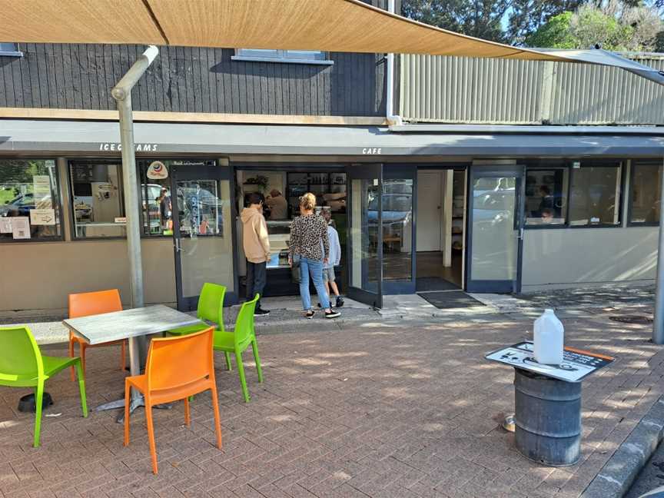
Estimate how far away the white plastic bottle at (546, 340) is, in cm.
322.3
